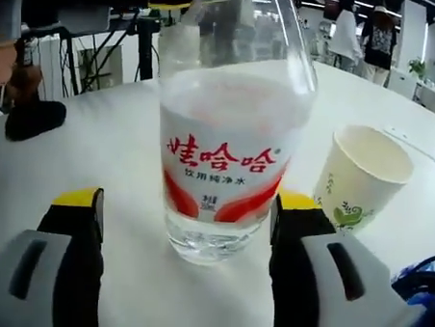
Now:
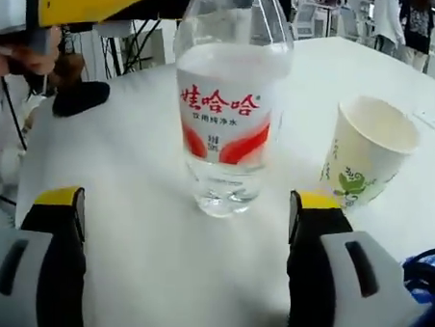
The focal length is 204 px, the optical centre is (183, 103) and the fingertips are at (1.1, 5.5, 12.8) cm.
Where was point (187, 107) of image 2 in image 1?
[177, 161]
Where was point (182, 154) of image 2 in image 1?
[160, 203]
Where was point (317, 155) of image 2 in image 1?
[304, 187]
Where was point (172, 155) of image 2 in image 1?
[144, 196]
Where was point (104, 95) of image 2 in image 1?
[60, 117]
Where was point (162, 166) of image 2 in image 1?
[132, 206]
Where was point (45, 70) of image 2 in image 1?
[2, 79]
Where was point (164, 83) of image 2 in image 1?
[125, 108]
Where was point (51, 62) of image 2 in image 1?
[8, 68]
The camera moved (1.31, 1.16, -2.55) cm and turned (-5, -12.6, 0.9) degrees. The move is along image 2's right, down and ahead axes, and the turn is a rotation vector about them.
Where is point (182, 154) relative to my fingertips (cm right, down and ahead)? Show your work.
Same point in image 1: (160, 203)
Lens distortion: too large to triangulate
Estimated depth: about 19.5 cm
Right of the camera: about -0.2 cm
Down from the camera: about 5.0 cm
Offset = (right, down, depth) - fingertips = (-0.2, 5.0, 19.5) - (1.1, 5.5, 12.8) = (-1.3, -0.5, 6.7) cm
If I closed now, would that point be between the fingertips? no
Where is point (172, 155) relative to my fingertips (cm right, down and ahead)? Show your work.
Same point in image 1: (144, 196)
Lens distortion: too large to triangulate
Estimated depth: about 19.4 cm
Right of the camera: about -1.1 cm
Down from the camera: about 5.1 cm
Offset = (right, down, depth) - fingertips = (-1.1, 5.1, 19.4) - (1.1, 5.5, 12.8) = (-2.2, -0.4, 6.6) cm
If I closed now, would that point be between the fingertips? no
